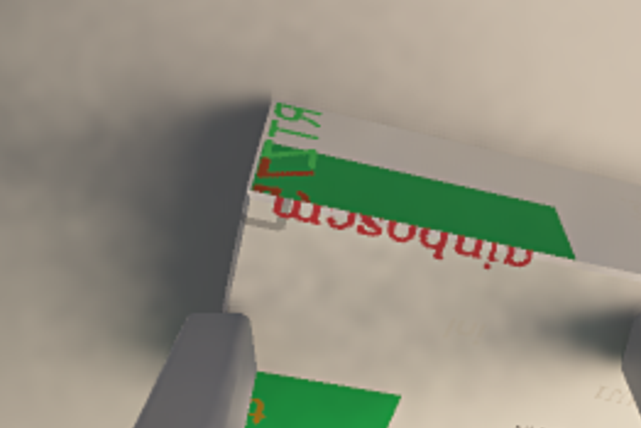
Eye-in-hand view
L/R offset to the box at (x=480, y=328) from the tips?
Right: 6 millimetres
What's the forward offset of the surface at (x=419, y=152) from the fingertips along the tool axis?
23 millimetres
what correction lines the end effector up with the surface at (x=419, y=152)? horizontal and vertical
Left: 3 millimetres and up: 22 millimetres
